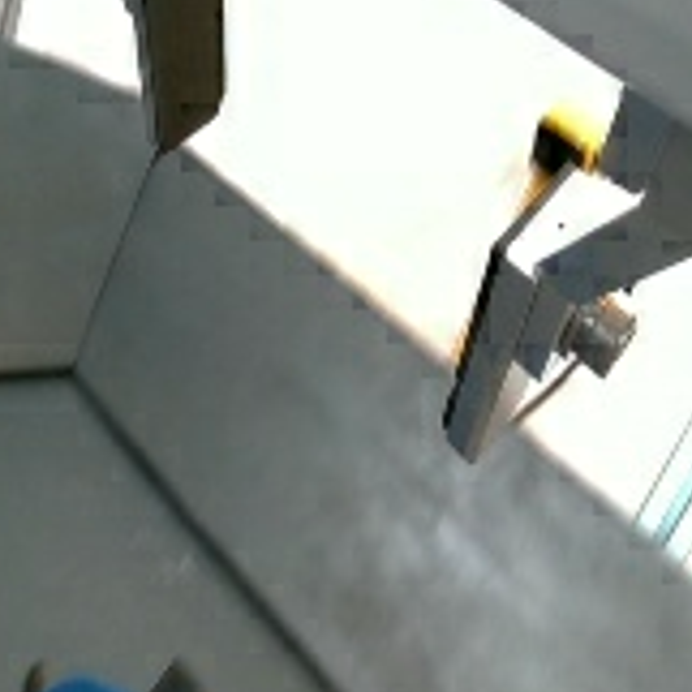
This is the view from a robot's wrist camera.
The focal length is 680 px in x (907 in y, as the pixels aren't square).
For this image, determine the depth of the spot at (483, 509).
485 millimetres

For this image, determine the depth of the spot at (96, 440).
503 millimetres

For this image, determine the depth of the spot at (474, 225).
620 millimetres

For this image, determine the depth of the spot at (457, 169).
626 millimetres

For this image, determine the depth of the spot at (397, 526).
478 millimetres

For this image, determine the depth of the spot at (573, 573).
465 millimetres

